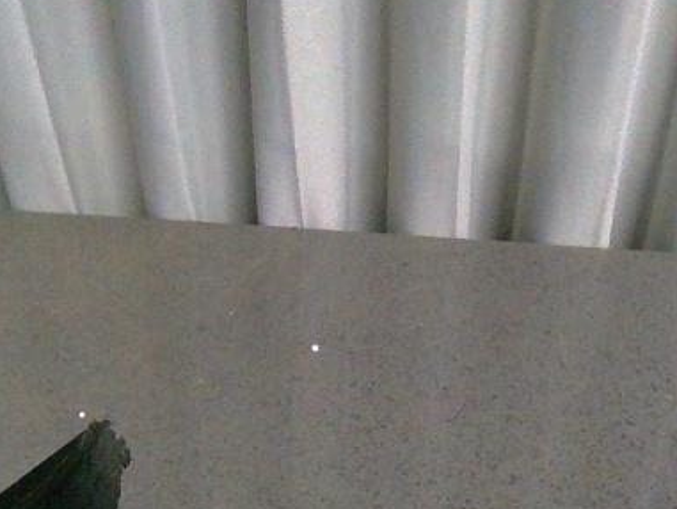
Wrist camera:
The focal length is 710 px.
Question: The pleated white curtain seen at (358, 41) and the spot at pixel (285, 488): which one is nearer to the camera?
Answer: spot at pixel (285, 488)

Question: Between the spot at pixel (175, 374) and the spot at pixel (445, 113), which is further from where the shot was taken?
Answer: spot at pixel (445, 113)

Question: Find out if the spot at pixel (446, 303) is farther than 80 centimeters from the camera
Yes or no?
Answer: No.

